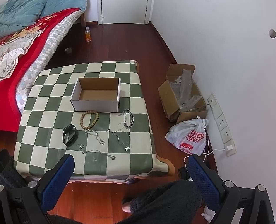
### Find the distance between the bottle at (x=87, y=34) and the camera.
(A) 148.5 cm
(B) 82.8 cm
A

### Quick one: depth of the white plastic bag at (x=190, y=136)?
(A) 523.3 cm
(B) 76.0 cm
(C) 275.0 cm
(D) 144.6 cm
B

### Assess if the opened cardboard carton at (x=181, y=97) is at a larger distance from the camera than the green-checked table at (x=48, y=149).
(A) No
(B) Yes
B

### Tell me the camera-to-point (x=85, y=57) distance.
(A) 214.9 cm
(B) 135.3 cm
B

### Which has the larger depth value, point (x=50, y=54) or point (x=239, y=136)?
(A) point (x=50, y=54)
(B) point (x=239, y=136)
A

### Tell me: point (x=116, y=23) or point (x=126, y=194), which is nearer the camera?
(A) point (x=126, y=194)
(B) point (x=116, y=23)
A

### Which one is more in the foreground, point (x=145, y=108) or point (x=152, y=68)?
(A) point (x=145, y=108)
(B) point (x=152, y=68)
A

